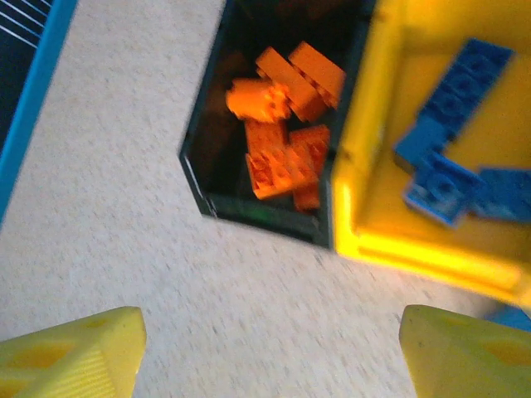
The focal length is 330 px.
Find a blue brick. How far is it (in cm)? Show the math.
Position in the image: (443, 190)
Edge pixels: (415, 175), (470, 205)
Size in the image = sqrt((470 - 415)^2 + (205 - 175)^2) = 63 px
Actual size: about 3.5 cm
Depth = focal length * actual size / size in the image = 330 * 3.5 / 63 = 18.3 cm
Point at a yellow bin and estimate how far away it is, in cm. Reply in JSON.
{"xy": [482, 256], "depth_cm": 17.9}
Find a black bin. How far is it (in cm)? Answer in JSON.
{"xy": [333, 25], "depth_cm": 24.8}
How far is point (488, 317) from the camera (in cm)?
21.0
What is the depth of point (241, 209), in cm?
25.7
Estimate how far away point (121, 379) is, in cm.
8.0
